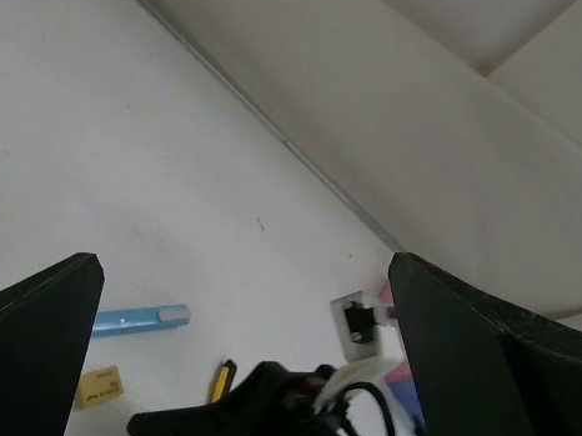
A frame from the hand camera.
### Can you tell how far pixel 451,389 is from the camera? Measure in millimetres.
Around 107 mm.

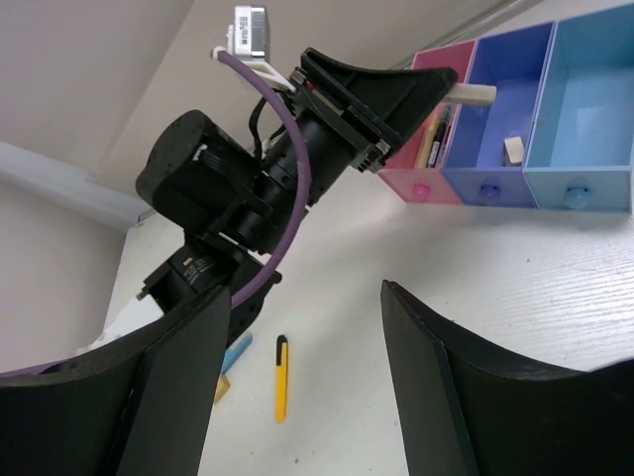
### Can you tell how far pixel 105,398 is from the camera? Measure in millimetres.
Around 64 mm.

